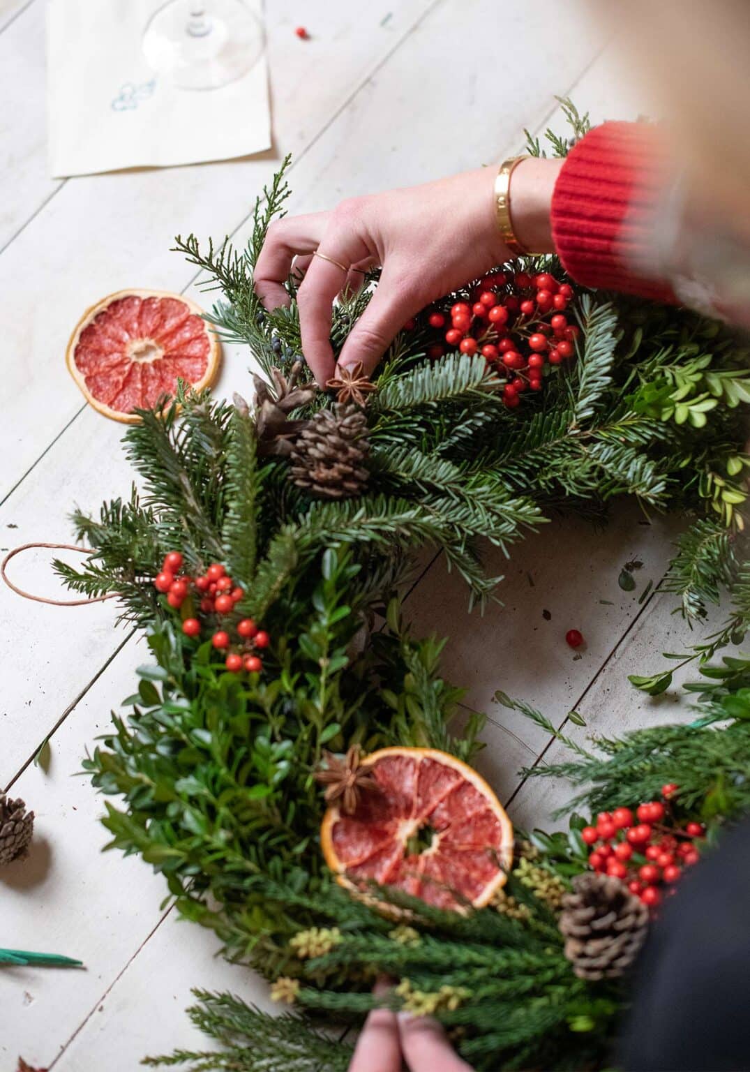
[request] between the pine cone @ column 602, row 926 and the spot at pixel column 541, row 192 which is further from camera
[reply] spot at pixel column 541, row 192
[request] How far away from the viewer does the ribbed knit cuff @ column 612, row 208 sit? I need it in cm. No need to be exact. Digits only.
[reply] 72
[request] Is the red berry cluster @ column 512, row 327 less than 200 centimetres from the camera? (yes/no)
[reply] yes
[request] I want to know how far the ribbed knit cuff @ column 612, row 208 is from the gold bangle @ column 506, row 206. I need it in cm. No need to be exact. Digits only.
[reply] 6
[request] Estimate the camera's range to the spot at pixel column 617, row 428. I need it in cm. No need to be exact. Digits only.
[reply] 74
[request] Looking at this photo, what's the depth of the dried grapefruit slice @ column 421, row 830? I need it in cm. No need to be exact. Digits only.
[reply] 69
